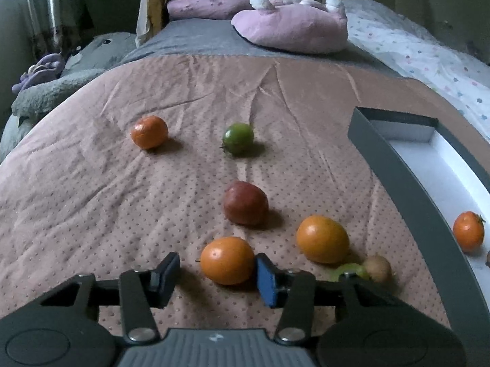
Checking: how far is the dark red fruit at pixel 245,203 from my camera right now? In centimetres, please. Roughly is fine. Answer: Approx. 18 cm
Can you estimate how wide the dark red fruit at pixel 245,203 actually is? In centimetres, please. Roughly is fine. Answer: Approx. 4 cm
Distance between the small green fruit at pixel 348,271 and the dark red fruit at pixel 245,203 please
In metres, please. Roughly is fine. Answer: Approx. 0.09 m
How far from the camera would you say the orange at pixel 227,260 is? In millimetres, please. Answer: Approx. 150 mm
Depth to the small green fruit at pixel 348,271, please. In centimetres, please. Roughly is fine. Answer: Approx. 14 cm
